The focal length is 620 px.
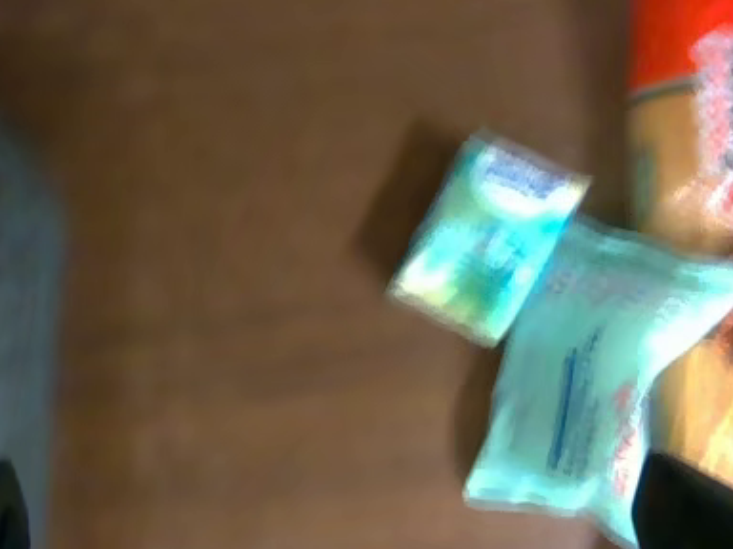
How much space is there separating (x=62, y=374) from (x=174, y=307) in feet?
0.206

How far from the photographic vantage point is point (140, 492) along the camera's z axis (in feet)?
0.941

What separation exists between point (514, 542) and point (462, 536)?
0.078 ft

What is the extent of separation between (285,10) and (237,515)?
0.784 ft

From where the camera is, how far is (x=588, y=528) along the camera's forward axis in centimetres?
29.0

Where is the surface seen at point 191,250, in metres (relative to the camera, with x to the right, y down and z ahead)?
(-0.082, -0.011, 0.288)

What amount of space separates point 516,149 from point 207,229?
0.488ft

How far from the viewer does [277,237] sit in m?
0.289

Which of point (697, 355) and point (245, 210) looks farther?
point (245, 210)

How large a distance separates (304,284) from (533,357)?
0.348 feet

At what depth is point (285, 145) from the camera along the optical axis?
0.289 metres

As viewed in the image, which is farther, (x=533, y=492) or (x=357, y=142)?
(x=357, y=142)

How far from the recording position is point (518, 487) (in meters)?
0.258

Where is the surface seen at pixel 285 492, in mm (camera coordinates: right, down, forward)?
(-38, 102, 288)

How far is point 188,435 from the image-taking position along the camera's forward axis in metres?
0.287

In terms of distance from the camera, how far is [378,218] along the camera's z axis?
11.39 inches

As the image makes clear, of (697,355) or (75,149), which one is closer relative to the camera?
(697,355)

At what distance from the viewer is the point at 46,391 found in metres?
0.286

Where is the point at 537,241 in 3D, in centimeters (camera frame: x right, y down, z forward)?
(6.9, -1.4, 25.5)

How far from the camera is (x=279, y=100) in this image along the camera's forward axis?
0.949 feet

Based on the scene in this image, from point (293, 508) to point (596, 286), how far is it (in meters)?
0.168
